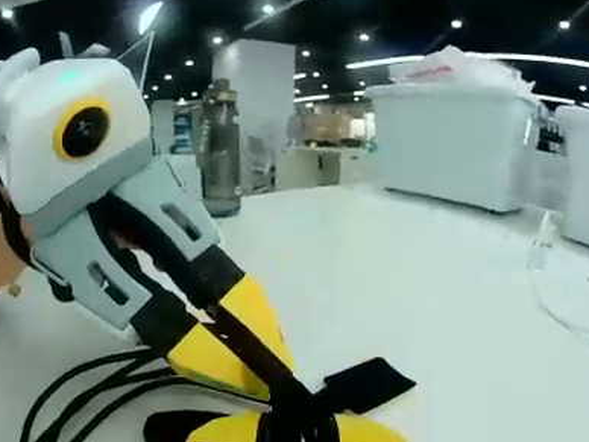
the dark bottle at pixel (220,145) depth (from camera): 52.1 cm
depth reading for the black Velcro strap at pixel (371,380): 16.7 cm
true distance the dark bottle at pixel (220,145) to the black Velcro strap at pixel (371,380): 45.1 cm
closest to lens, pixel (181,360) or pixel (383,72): Pixel (181,360)
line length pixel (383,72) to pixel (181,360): 561.5 cm
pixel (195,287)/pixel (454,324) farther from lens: Pixel (454,324)
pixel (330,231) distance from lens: 46.9 cm
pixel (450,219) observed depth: 55.0 cm
